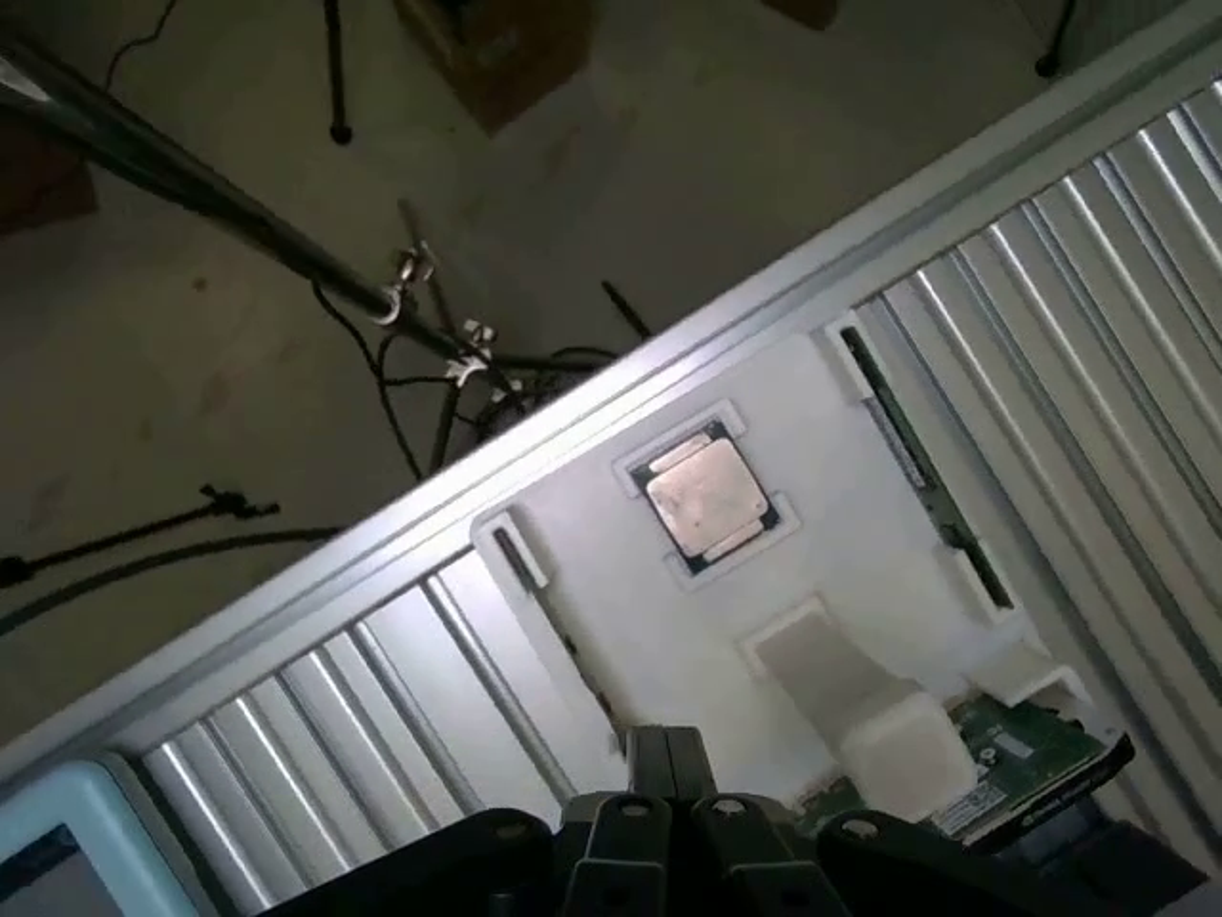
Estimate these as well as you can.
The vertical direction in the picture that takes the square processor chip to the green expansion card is down.
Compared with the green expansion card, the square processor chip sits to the left in the photo.
